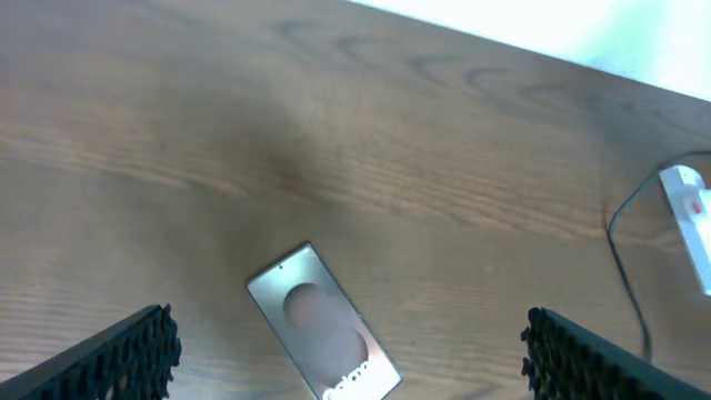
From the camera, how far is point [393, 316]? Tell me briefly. About 38.0 centimeters.
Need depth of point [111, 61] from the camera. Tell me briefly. Somewhere near 40.3 centimeters.
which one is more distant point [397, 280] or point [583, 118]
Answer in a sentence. Point [583, 118] is more distant.
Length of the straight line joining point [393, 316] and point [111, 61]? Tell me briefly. Roughly 42.1 centimeters in a straight line.
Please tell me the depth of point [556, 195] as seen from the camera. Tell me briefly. Approximately 51.8 centimeters.
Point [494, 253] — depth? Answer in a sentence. That's 44.8 centimeters.
